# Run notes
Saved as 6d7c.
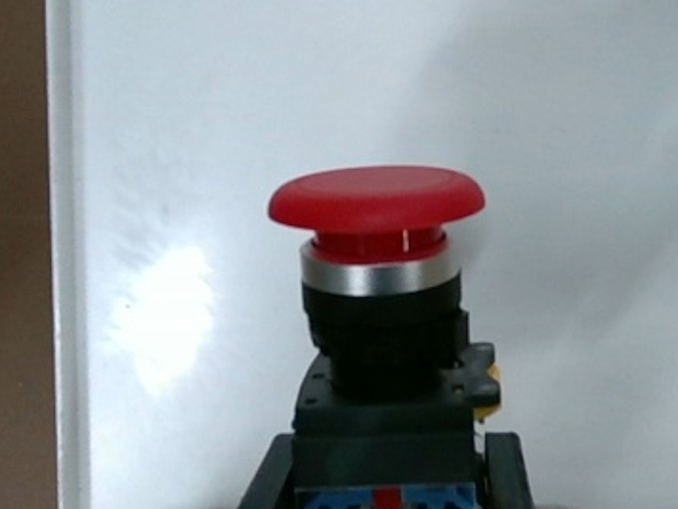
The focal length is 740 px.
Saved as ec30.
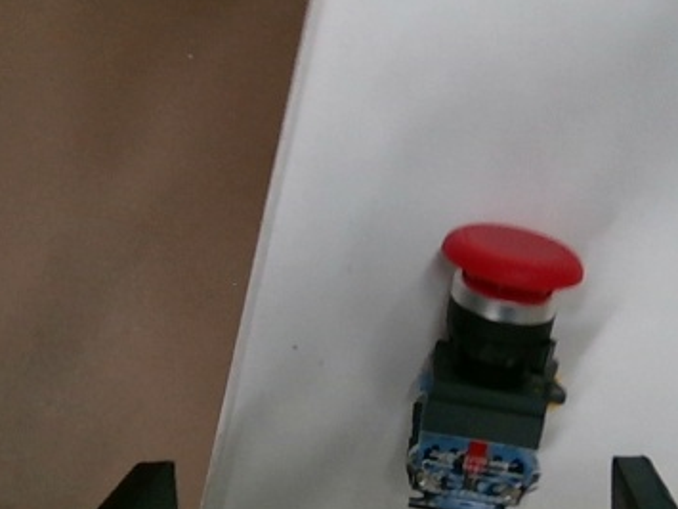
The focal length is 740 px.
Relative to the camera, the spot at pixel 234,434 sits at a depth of 247 mm.
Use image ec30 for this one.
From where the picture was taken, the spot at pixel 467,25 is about 203 mm away.
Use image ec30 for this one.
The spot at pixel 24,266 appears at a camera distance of 407 mm.
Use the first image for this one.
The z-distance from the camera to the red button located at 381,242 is 131 mm.
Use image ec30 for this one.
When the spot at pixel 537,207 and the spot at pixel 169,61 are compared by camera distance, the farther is the spot at pixel 169,61.
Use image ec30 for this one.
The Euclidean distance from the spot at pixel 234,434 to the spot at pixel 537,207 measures 121 mm.
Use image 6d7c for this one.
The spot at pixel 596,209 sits 192 mm from the camera.
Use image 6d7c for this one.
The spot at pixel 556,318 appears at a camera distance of 204 mm.
